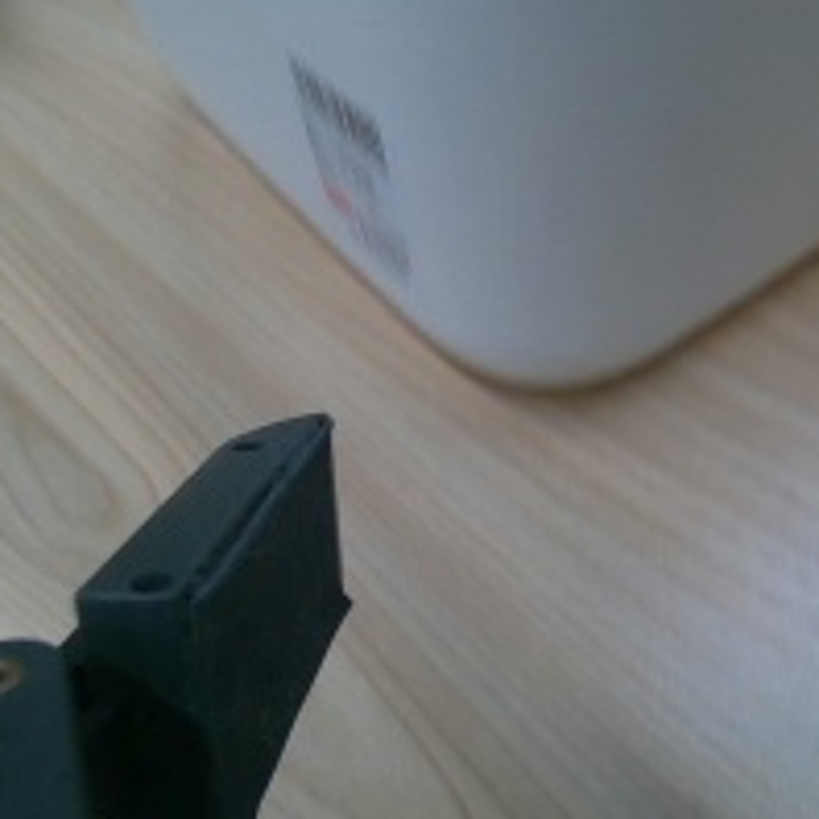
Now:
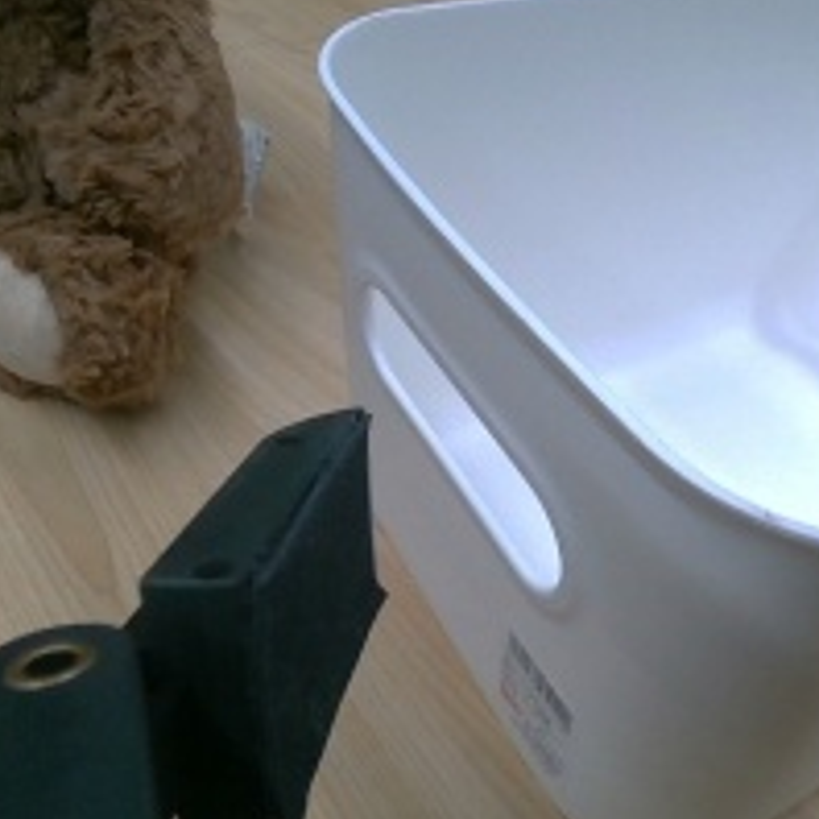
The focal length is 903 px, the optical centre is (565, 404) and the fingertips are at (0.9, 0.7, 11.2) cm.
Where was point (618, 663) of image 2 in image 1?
out of view
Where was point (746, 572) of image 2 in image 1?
out of view
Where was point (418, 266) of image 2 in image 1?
out of view
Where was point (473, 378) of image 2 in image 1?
out of view
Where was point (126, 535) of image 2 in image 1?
out of view
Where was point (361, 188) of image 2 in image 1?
out of view
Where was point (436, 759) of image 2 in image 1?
[288, 336]
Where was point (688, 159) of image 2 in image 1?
out of view
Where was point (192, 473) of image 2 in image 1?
out of view
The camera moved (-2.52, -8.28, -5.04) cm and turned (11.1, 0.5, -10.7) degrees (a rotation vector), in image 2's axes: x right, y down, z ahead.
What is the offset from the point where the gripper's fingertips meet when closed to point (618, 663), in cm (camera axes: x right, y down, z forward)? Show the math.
Match in image 1: out of view, so can't triangulate
Estimated depth ≈ 17.4 cm
Right of the camera = (x - centre x) · depth / focal length = (618 - 565) · 17.4 / 903 = 1.0 cm
Down from the camera = (y - centre y) · depth / focal length = (663 - 404) · 17.4 / 903 = 5.0 cm
Offset = (right, down, depth) - fingertips = (1.0, 5.0, 17.4) - (0.9, 0.7, 11.2) = (0.1, 4.3, 6.2) cm
If I closed now, would that point be between the fingertips? no
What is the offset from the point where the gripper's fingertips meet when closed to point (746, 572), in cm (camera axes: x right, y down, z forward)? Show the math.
Match in image 1: out of view, so can't triangulate
Estimated depth ≈ 13.9 cm
Right of the camera = (x - centre x) · depth / focal length = (746 - 565) · 13.9 / 903 = 2.8 cm
Down from the camera = (y - centre y) · depth / focal length = (572 - 404) · 13.9 / 903 = 2.6 cm
Offset = (right, down, depth) - fingertips = (2.8, 2.6, 13.9) - (0.9, 0.7, 11.2) = (1.9, 1.9, 2.7) cm
If I closed now, would that point be between the fingertips? no
